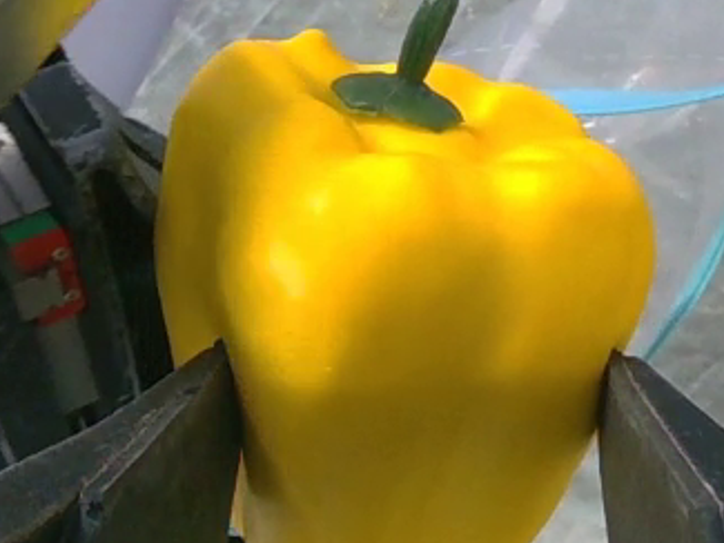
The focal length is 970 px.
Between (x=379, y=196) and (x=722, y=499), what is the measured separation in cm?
5.5

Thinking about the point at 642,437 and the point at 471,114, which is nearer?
the point at 642,437

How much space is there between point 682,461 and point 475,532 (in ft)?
0.20

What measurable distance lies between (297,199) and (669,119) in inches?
13.11

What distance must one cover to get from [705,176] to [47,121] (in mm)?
313

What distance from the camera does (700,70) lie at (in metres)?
0.41

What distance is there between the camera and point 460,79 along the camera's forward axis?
0.15m

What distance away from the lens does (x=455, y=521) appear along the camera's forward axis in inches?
5.78

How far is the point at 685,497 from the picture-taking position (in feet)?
0.29

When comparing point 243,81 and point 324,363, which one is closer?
point 324,363

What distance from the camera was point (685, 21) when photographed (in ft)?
1.38

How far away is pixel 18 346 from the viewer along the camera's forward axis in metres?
0.15

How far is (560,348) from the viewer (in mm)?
132

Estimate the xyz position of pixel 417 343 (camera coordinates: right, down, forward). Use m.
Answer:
(0.007, 0.009, 0.125)

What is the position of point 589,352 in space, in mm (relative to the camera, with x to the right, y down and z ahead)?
(32, 11, 134)

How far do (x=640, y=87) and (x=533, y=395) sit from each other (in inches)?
12.92

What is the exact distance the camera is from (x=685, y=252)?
397mm

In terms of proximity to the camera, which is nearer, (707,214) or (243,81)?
(243,81)

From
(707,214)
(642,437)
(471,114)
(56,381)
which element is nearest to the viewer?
(642,437)

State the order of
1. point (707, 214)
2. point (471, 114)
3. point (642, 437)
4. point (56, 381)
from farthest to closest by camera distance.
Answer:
point (707, 214), point (56, 381), point (471, 114), point (642, 437)

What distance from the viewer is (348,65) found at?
0.15m

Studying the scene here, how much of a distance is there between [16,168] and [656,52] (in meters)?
0.35

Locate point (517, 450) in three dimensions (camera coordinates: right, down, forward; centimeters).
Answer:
(2.3, 2.6, 14.0)
